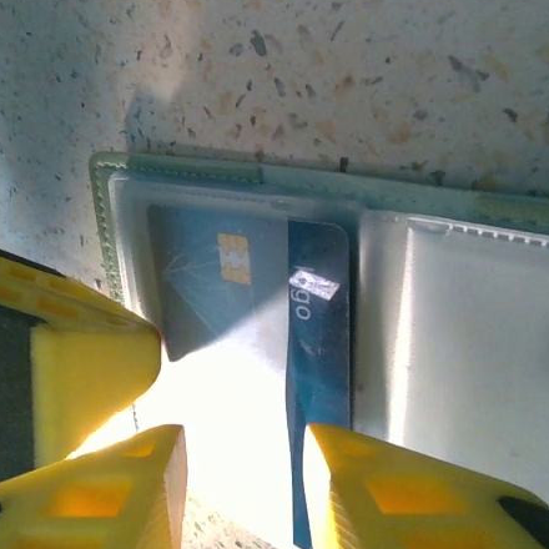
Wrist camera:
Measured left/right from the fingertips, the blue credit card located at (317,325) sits 1.5 cm right.
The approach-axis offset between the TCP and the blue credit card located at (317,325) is 1.7 cm.
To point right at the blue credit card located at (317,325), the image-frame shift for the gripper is up.
